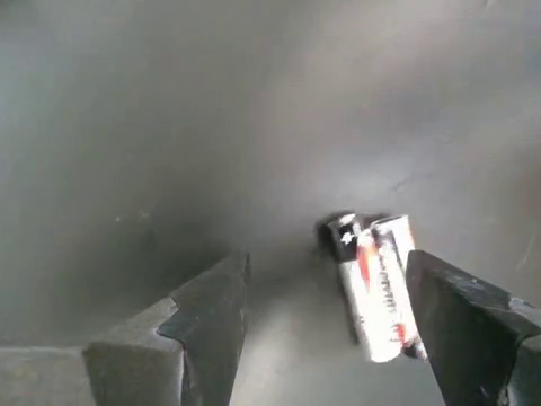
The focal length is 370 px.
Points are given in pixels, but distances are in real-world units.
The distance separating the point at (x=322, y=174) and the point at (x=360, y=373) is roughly 81 mm.
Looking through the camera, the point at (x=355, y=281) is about 136 mm away.
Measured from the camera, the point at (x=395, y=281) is 136 mm away.
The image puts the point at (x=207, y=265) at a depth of 135 mm.
